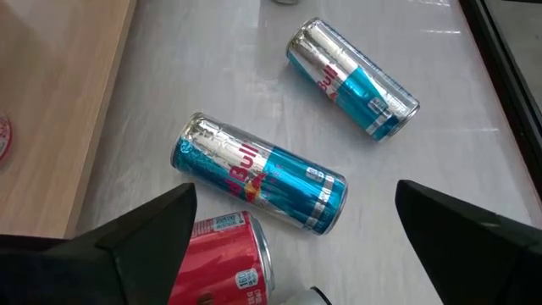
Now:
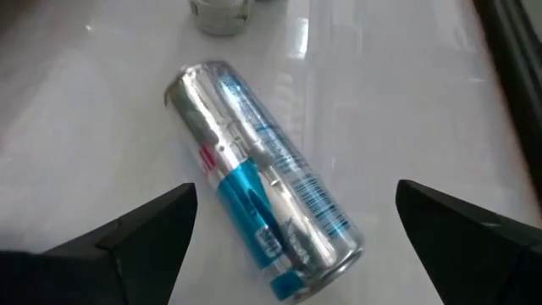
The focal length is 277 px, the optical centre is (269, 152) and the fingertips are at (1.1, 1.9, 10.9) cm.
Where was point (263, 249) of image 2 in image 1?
[370, 114]
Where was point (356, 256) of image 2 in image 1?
[418, 108]
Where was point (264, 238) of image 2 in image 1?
[371, 107]
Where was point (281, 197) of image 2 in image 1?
[377, 85]
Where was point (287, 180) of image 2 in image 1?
[377, 77]
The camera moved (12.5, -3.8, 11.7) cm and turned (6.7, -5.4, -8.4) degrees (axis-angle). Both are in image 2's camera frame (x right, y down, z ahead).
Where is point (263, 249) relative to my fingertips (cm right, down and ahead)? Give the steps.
Same point in image 1: (370, 114)
Lens distortion: small
Without the rotation = (370, 114) rotated by (-6.7, 5.4, 8.4) degrees = (402, 163)
Disparity in x = 402 - 263 = 139 px
Pixels from centre = 402 - 269 = 133 px
Depth = (focal length · move right - pixels from centre · move ahead) / disparity = (277 · 12.5 - 133 · 11.7) / 139 = (3462.5 - 1556.1) / 139 = 1906.4 / 139 = 13.7 cm
Right of the camera = (x - centre x) · depth / focal length = (263 - 269) · 13.7 / 277 = -0.3 cm
Down from the camera = (y - centre y) · depth / focal length = (249 - 152) · 13.7 / 277 = 4.8 cm
Offset = (right, down, depth) - fingertips = (-0.3, 4.8, 13.7) - (1.1, 1.9, 10.9) = (-1.4, 2.9, 2.8) cm
Between the fingers? no
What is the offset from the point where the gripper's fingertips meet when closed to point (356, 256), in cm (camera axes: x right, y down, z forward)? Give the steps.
Same point in image 1: (418, 108)
Lens distortion: small
Without the rotation = (418, 108) rotated by (-6.7, 5.4, 8.4) degrees = (455, 164)
Disparity in x = 455 - 356 = 99 px
Pixels from centre = 455 - 269 = 186 px
Depth = (focal length · move right - pixels from centre · move ahead) / disparity = (277 · 12.5 - 186 · 11.7) / 99 = (3462.5 - 2176.2) / 99 = 1286.3 / 99 = 13.0 cm
Right of the camera = (x - centre x) · depth / focal length = (356 - 269) · 13.0 / 277 = 4.1 cm
Down from the camera = (y - centre y) · depth / focal length = (256 - 152) · 13.0 / 277 = 4.9 cm
Offset = (right, down, depth) - fingertips = (4.1, 4.9, 13.0) - (1.1, 1.9, 10.9) = (3.0, 3.0, 2.1) cm
Between the fingers? no
